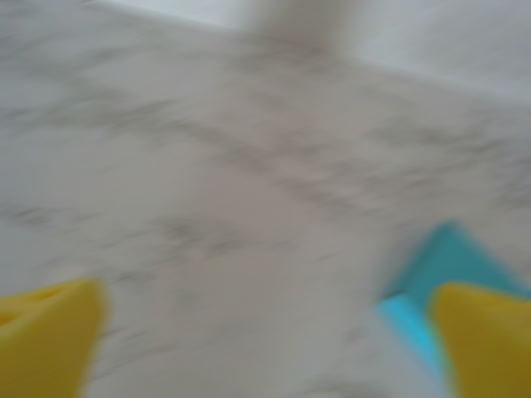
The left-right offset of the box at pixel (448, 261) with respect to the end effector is 6.9 inches right.
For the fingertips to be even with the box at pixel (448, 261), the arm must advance 7.0 inches.
